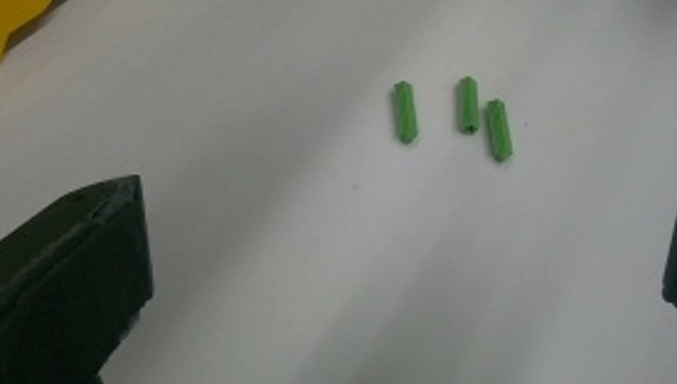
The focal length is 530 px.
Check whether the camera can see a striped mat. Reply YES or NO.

NO

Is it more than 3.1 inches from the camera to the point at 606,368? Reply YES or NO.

YES

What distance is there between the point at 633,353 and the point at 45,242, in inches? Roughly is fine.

My estimate is 6 inches.

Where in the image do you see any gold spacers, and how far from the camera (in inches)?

I'd need a view that shows the gold spacers, and this one doesn't.

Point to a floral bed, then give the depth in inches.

I can't spot any floral bed.

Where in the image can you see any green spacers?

468,107

